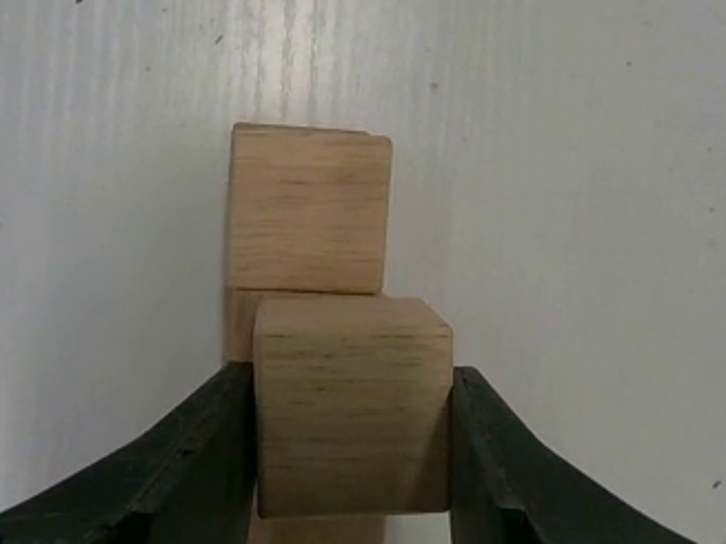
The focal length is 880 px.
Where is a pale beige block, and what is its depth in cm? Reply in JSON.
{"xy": [309, 189], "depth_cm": 16.0}
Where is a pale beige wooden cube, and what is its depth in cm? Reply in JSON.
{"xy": [349, 369], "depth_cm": 12.9}
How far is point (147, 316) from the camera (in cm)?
20.1
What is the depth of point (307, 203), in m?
0.160
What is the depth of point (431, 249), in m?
0.209
